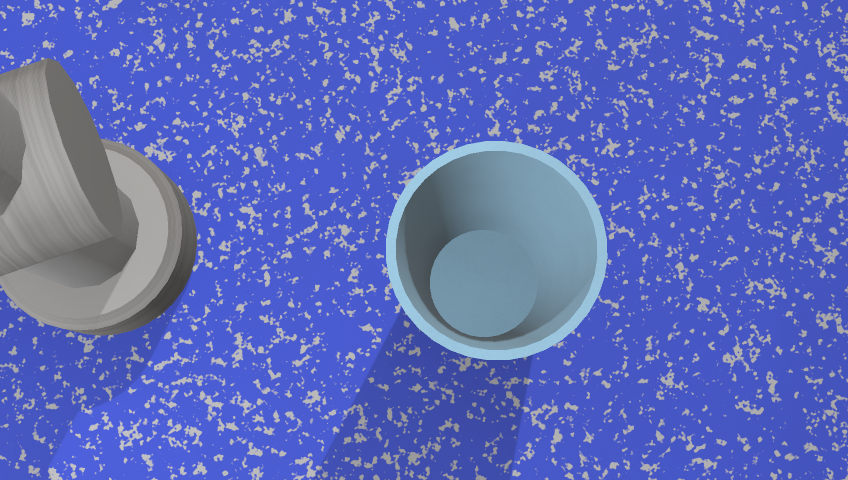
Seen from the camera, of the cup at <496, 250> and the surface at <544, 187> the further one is the cup at <496, 250>.
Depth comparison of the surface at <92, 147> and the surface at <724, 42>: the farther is the surface at <724, 42>.
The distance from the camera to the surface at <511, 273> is 44.5 centimetres.
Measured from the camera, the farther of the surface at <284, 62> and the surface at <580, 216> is the surface at <284, 62>.
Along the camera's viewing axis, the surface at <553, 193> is 37.7 centimetres out.
